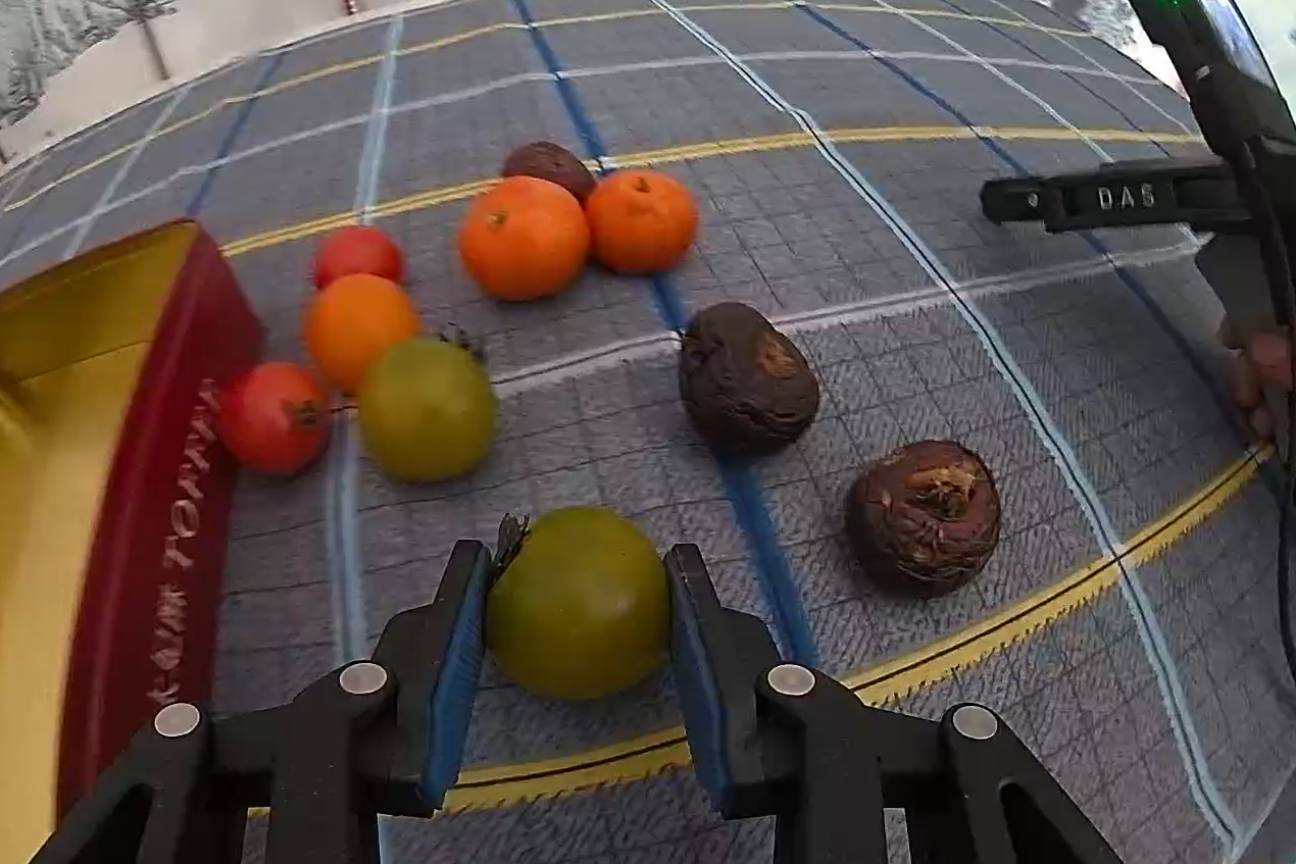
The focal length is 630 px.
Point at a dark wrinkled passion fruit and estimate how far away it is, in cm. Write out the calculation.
Pixel: (749, 389)
Endpoints: (697, 314), (784, 445)
Span in the image = sqrt((784 - 697)**2 + (445 - 314)**2) = 157 px
True span ~ 3.8 cm
Distance = focal length * true span / span in the image = 630 * 3.8 / 157 = 15.2 cm
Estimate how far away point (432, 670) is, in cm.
7.6
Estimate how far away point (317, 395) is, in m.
0.164
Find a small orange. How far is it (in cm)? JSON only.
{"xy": [363, 315], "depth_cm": 16.7}
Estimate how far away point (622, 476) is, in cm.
15.9
